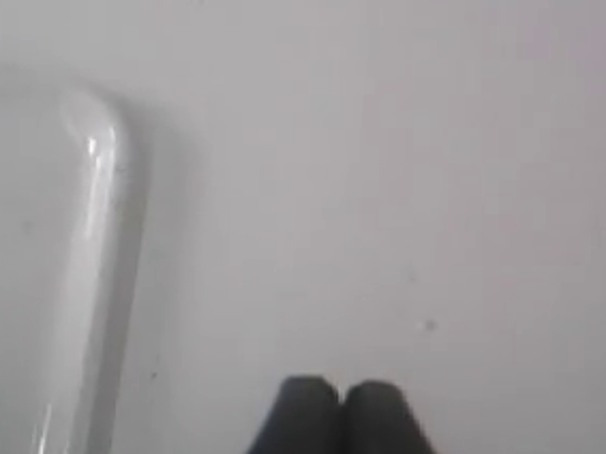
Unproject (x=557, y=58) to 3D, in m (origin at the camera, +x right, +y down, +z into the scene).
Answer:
(0.109, -0.072, 0.448)

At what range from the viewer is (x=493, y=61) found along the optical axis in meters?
0.444

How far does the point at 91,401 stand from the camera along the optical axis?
0.376 metres

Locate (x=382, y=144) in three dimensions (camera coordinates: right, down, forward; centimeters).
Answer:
(3.2, -3.3, 42.4)

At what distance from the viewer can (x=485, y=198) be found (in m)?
0.422

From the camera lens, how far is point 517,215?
42.2 cm

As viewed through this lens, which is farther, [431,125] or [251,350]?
[431,125]

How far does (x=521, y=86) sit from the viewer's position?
1.448 ft

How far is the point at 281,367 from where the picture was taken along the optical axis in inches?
15.35

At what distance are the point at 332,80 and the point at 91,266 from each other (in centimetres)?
12.3

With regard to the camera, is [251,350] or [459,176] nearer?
[251,350]

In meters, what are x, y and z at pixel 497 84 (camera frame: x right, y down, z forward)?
(0.082, -0.060, 0.440)

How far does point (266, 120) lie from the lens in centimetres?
42.1

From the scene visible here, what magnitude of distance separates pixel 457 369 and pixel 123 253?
0.434 feet

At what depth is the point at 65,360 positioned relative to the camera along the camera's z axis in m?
0.379

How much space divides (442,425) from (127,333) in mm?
120

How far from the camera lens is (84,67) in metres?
0.417

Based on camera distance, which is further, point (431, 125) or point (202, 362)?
point (431, 125)

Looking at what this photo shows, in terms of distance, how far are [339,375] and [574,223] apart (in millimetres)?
117

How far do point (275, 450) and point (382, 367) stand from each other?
299mm

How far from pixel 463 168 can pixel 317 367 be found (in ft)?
0.335
